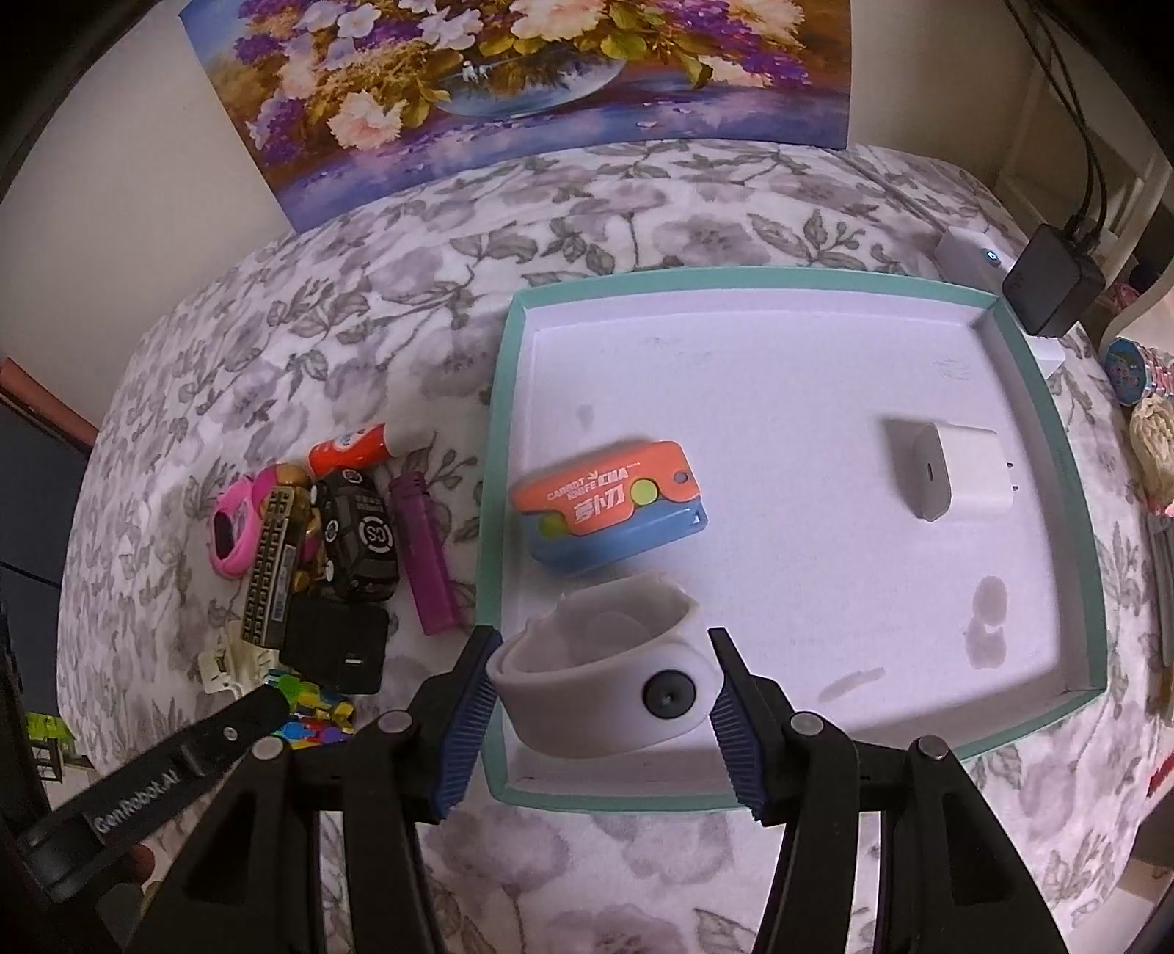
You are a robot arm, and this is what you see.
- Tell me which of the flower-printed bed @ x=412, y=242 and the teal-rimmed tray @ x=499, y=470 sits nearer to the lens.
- The teal-rimmed tray is the nearer one.
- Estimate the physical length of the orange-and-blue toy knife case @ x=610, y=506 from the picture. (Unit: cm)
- I make the orange-and-blue toy knife case @ x=610, y=506 about 7.0 cm.
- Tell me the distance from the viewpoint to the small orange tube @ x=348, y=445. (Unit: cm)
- That's 21.2 cm.
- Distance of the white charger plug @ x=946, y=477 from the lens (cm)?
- 14.5 cm.
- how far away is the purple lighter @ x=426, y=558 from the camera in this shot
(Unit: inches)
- It's roughly 7.8 in from the lens.
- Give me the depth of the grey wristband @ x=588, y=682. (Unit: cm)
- It's about 8.1 cm away.
